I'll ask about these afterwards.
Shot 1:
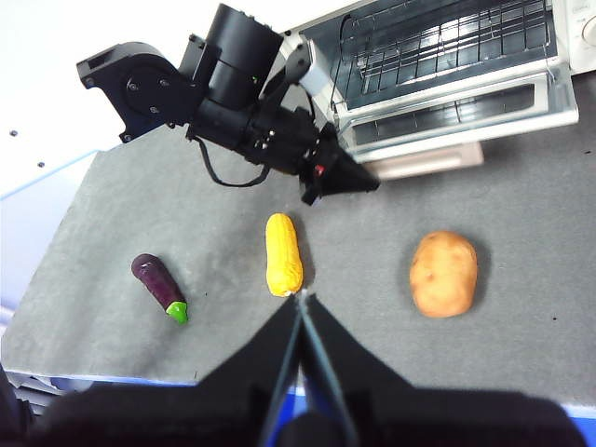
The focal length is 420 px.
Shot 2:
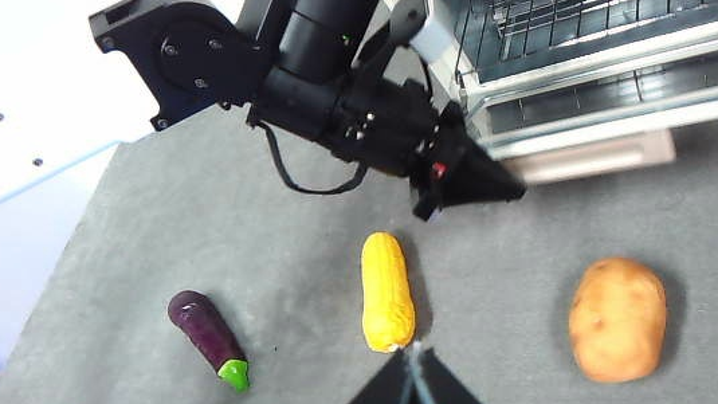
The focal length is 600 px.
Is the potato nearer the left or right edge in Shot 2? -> right
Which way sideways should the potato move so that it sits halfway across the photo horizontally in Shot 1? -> left
